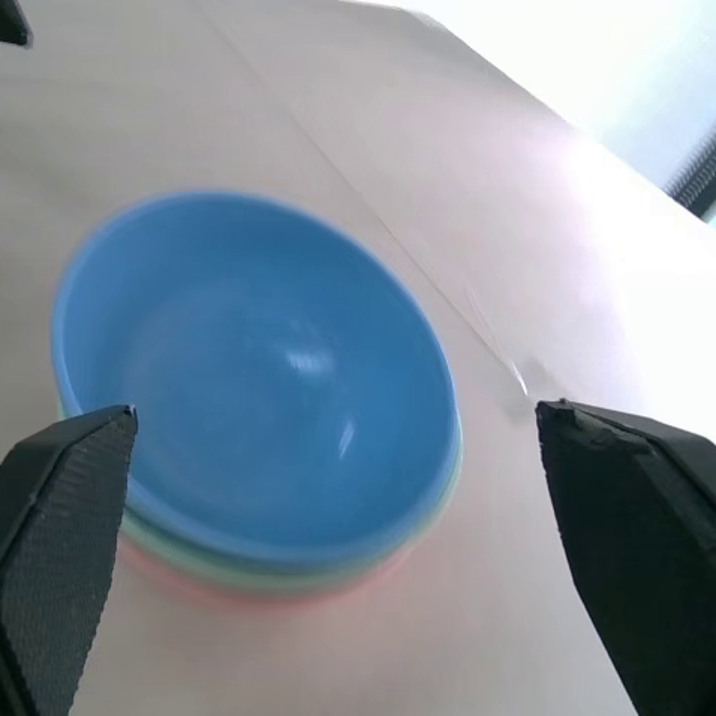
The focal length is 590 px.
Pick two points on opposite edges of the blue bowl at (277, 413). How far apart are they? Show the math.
Real span ≈ 15.2 cm
Edges: (136, 207), (374, 553)
Span in the image = √((374 − 136)² + (553 − 207)²) = 420 px
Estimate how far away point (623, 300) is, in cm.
44.1
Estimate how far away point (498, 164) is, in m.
0.554
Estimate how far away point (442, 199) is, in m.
0.466
